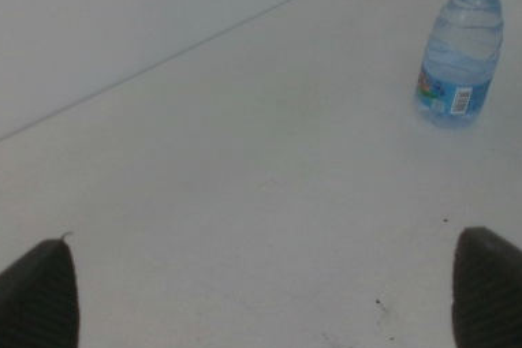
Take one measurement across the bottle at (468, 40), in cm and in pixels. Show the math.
Actual span ≈ 6.1 cm
Endpoints: (432, 28), (501, 51)
Apparent span = √((501 − 432)² + (51 − 28)²) = 73 px
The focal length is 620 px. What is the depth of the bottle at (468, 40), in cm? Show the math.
Distance from the camera = focal length × actual span ÷ apparent span = 620 × 6.1 ÷ 73 = 51.8 cm
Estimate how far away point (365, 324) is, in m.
0.47
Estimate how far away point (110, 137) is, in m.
0.63
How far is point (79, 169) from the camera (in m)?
0.60
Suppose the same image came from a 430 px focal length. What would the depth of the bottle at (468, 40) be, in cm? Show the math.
Distance from the camera = focal length × actual span ÷ apparent span = 430 × 6.1 ÷ 73 = 35.9 cm
